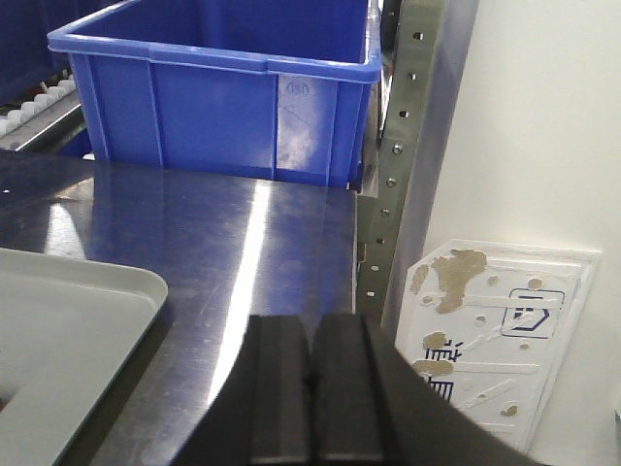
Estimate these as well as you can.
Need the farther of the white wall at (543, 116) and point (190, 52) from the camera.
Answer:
The white wall at (543, 116).
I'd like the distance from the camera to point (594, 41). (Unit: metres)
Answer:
About 0.638 metres.
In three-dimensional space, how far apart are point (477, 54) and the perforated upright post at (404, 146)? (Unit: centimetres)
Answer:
About 15.2 centimetres.
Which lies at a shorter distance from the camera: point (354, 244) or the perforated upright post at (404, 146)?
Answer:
Point (354, 244).
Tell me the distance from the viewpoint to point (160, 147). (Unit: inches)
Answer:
About 21.5 inches.
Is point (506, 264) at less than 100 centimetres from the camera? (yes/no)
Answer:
Yes.
